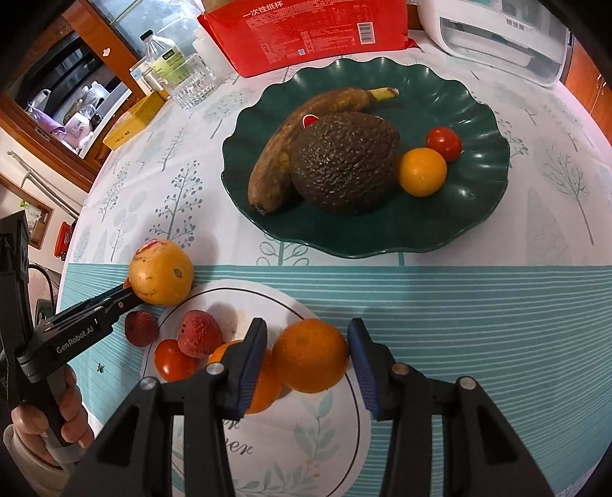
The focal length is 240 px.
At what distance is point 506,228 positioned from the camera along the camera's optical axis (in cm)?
12.2

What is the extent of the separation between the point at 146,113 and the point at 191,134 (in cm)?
27.0

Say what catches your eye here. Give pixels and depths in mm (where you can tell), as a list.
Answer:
- bottle (163, 59)
- lychee (199, 333): 134 mm
- white plate (337, 432): 116 mm
- tomato (443, 143): 128 mm
- green plate (474, 213): 110 mm
- avocado (346, 164): 111 mm

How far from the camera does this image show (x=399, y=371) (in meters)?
0.074

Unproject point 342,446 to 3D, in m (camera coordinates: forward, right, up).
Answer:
(0.111, 0.022, -0.114)

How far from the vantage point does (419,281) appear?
132 millimetres

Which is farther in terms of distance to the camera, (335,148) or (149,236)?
(149,236)

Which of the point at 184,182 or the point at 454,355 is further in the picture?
the point at 184,182

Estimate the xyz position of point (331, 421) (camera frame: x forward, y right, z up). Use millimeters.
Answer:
(119, 15, -97)

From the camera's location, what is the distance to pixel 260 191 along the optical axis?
5.46 inches

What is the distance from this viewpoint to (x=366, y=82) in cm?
19.0

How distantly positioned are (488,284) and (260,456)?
19.3 cm

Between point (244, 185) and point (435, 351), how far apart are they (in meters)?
0.173

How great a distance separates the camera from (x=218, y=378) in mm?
72

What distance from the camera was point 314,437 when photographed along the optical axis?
4.63 inches

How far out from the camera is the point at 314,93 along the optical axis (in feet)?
0.668

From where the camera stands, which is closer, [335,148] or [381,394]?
[381,394]

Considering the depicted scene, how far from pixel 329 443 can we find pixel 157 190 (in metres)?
0.317
